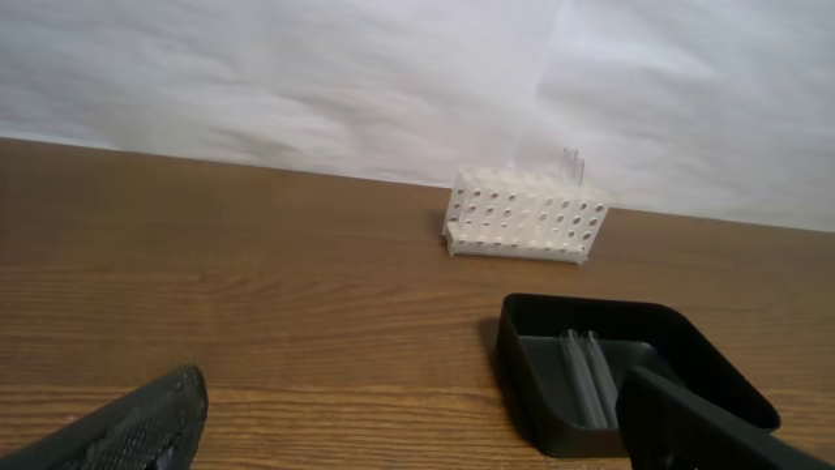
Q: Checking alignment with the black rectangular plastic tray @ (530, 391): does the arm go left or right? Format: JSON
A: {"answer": "right"}
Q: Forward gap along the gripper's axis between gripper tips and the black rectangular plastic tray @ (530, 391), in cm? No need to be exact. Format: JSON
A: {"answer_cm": 16}
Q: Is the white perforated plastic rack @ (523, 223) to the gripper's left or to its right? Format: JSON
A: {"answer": "right"}
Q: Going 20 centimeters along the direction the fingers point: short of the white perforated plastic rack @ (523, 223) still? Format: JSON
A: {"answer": true}
